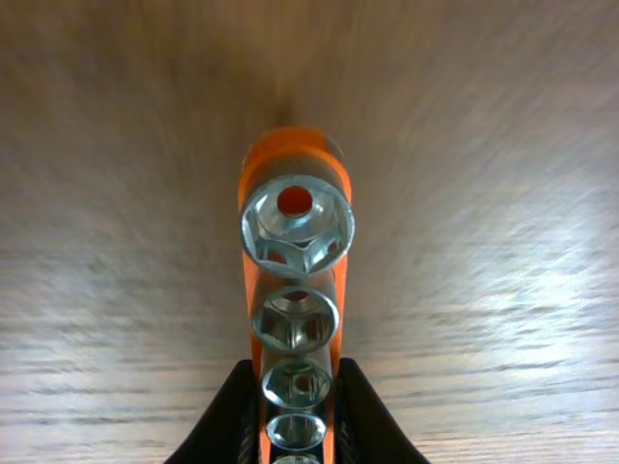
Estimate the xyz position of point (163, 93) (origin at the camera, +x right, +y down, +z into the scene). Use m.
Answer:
(-0.028, -0.026, 0.079)

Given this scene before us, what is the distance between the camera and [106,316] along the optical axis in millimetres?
100

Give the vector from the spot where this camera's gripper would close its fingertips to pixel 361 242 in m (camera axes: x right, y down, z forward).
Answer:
(0.015, -0.031, 0.001)

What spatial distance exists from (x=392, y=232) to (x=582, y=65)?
0.163 feet

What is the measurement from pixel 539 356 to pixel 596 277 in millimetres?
27

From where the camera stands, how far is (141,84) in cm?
7.8

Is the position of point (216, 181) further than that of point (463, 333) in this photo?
No

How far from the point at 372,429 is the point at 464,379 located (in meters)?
0.07

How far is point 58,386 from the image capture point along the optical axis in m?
0.11

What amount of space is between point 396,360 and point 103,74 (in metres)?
0.10

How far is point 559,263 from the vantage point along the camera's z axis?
0.339 feet

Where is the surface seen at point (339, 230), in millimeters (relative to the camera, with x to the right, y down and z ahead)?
(5, 0, 67)

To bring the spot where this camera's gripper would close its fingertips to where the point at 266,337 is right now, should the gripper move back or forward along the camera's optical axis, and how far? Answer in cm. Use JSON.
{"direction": "back", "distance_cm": 2.3}

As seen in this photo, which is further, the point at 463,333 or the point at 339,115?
the point at 463,333

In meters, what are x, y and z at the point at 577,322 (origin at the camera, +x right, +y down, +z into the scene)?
(0.071, 0.024, 0.112)

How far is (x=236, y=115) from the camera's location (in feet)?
0.27

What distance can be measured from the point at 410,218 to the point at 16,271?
0.09 metres

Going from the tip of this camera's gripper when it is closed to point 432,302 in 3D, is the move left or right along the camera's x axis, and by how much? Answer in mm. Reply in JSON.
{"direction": "right", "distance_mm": 34}

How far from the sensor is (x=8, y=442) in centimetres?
11.6

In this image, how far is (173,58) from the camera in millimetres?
76

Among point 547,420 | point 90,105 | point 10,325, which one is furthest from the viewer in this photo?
point 547,420

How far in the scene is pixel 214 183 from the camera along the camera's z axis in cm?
8.7

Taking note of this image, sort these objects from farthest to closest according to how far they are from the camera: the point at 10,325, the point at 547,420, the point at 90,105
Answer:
the point at 547,420 → the point at 10,325 → the point at 90,105

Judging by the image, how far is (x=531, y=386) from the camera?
122 mm

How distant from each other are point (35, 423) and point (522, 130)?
144 millimetres

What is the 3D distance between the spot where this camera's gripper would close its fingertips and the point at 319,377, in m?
0.02

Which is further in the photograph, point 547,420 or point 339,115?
point 547,420
